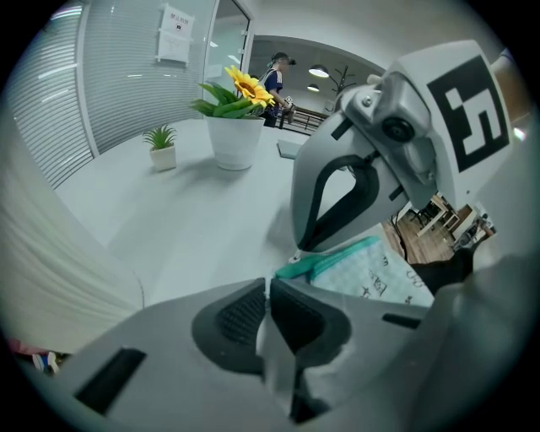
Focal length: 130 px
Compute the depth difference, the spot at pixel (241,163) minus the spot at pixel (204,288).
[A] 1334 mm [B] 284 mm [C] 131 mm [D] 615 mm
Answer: [C] 131 mm
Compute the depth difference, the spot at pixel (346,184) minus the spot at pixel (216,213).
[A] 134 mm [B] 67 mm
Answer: [A] 134 mm
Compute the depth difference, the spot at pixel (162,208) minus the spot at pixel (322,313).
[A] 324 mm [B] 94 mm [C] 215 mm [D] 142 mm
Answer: [B] 94 mm
